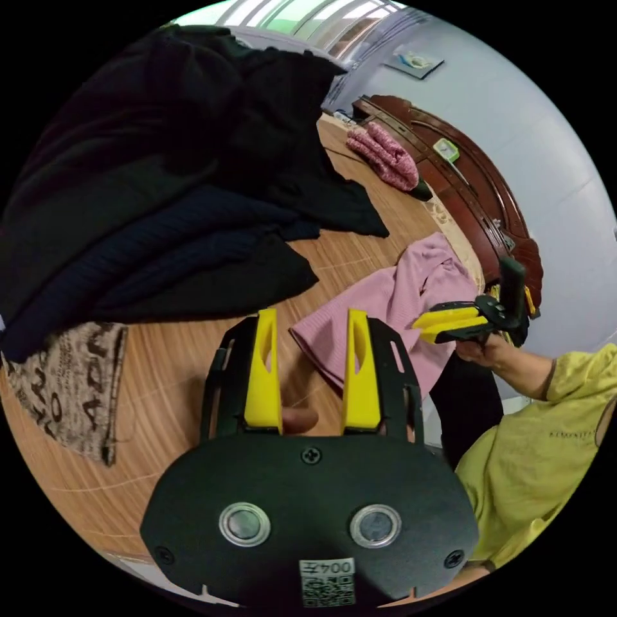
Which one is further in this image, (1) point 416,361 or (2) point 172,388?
(1) point 416,361

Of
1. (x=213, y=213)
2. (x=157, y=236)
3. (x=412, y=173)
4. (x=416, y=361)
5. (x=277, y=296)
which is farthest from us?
(x=412, y=173)

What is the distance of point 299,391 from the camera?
0.250 meters

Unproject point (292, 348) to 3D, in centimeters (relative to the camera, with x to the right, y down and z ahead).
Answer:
(-2.6, 5.0, 27.0)

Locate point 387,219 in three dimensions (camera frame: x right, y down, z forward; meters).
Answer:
(0.308, -0.380, 0.626)

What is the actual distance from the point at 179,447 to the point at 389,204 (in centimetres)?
105.8

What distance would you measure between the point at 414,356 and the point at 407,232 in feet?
1.918

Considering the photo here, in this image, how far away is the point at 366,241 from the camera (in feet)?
1.572

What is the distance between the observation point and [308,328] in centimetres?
27.9

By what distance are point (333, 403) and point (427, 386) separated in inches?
11.48

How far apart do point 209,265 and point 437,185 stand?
2102 millimetres

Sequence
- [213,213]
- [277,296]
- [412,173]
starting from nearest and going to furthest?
[213,213] → [277,296] → [412,173]

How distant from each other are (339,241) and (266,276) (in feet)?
0.815

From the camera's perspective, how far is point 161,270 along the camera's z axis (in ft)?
0.527

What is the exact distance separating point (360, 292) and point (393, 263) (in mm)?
247

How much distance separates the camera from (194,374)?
19.3 centimetres

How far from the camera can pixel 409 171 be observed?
0.791 meters

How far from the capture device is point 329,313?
0.306 metres

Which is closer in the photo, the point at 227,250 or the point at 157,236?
the point at 157,236

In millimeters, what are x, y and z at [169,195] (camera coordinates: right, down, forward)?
(-167, -141, 146)

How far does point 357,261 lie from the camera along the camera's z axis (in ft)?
1.398

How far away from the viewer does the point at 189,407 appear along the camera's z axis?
0.175 meters

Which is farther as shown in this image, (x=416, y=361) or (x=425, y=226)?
(x=425, y=226)
